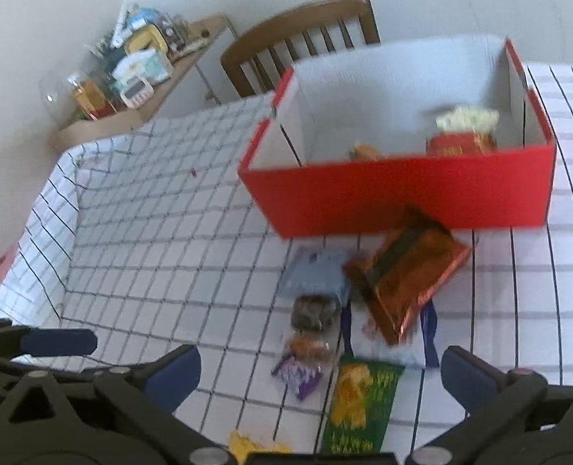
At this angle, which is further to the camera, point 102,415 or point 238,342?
point 238,342

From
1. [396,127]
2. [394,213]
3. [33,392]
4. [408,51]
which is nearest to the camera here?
[33,392]

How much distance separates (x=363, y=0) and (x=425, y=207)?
2.776 feet

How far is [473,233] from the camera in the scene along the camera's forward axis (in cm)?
32.9

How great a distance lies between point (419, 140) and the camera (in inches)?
17.19

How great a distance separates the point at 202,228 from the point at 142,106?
1.761 ft

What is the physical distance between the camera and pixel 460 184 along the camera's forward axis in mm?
282

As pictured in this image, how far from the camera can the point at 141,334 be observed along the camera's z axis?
0.420m

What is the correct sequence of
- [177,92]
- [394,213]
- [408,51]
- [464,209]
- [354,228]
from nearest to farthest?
1. [464,209]
2. [394,213]
3. [354,228]
4. [408,51]
5. [177,92]

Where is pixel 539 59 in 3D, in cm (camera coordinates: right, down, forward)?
(83.2, -61.4, 97.2)

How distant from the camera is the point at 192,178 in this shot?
1.918 ft

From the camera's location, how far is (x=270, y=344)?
1.130ft

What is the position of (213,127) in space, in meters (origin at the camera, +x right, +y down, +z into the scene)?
(-0.135, -0.192, 0.668)

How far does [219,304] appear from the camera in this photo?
15.75 inches

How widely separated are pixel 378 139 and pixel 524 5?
3.081ft

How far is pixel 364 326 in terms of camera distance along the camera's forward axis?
0.982 feet

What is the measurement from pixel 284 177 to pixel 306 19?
2.678ft

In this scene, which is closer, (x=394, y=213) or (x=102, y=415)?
(x=102, y=415)

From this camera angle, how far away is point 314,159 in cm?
48.8

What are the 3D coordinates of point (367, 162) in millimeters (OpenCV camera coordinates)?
(62, -55, 289)

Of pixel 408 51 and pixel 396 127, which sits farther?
pixel 396 127

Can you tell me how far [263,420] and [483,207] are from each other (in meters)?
0.268

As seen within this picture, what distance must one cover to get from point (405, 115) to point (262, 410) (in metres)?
0.399
